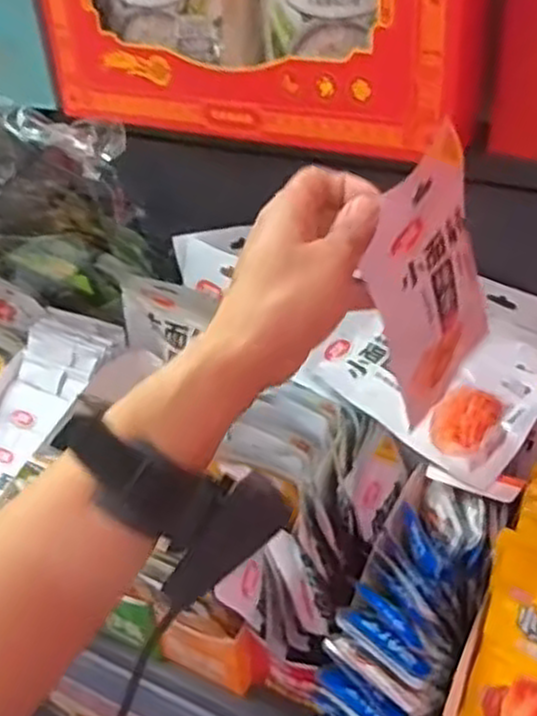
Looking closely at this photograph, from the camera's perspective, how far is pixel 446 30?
1.652 feet

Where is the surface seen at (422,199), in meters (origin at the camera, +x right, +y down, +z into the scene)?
(0.084, -0.086, 0.422)

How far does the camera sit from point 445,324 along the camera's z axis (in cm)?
48.2

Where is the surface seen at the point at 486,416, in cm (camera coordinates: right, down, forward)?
(16.5, 4.4, 58.9)

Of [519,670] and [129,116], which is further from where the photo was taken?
[129,116]

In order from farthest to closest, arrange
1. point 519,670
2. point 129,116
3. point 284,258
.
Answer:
point 129,116, point 519,670, point 284,258

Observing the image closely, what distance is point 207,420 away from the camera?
1.181 feet

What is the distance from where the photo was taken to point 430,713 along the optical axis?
1.590 feet

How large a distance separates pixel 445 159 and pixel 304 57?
0.20 m

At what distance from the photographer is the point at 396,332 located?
457 millimetres

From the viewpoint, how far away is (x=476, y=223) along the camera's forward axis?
60.5 cm

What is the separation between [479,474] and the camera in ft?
1.82

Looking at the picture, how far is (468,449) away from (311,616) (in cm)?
16.7

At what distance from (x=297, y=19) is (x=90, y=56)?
193 millimetres

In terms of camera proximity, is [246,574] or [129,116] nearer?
[246,574]

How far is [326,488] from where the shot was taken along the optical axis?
1.917 ft

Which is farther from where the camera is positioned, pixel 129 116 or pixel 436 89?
pixel 129 116

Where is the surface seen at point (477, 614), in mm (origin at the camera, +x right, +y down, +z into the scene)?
(136, 167, 509)

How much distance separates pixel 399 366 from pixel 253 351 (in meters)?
0.15

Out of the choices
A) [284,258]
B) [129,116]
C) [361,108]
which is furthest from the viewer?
[129,116]

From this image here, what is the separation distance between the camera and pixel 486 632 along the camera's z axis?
502 mm

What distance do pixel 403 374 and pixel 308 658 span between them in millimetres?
195

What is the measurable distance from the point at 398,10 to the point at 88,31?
10.82 inches
